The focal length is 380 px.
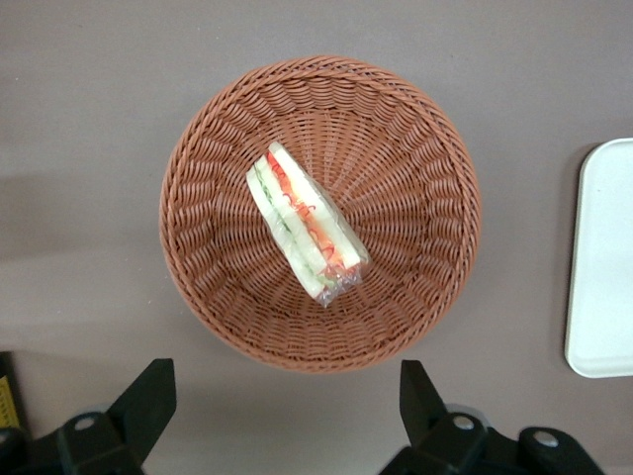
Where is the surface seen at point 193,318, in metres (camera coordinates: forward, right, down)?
(0.429, -0.141, 0.085)

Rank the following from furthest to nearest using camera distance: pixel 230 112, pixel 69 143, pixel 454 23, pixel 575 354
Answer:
pixel 575 354
pixel 69 143
pixel 454 23
pixel 230 112

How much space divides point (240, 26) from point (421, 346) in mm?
384

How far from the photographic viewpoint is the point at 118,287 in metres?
0.420

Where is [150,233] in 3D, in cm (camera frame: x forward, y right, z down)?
(40.6, -17.9, -1.0)

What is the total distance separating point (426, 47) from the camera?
0.364 meters

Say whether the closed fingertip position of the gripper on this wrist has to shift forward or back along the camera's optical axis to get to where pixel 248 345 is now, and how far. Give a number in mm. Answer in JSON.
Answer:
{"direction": "forward", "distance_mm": 213}

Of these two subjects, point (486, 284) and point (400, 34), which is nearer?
point (400, 34)

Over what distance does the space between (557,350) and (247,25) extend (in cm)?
48.2

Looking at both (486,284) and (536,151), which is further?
(486,284)

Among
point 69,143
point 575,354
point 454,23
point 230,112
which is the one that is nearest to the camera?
point 230,112

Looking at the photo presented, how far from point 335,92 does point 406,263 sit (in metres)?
0.182

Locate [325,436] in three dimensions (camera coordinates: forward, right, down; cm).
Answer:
(46.7, 0.8, 23.7)

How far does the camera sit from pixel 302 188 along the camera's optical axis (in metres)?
0.316

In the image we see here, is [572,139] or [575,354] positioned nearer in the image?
[572,139]

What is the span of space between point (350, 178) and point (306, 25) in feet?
0.491

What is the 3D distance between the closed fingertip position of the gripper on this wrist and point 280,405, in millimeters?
327

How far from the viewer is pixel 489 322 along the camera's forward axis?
16.99 inches

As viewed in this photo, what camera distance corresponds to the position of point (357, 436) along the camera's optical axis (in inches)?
18.40

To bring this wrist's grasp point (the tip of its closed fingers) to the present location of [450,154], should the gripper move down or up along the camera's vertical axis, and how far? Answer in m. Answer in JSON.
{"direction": "up", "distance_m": 0.128}

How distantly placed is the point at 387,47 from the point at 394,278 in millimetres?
228

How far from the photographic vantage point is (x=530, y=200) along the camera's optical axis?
40.0 centimetres

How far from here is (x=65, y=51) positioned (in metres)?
0.364

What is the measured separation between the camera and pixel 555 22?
0.360 metres

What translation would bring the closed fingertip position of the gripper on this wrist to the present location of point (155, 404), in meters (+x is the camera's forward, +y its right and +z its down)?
(-0.032, -0.044, 0.003)

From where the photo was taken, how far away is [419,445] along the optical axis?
90mm

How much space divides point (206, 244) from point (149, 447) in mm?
275
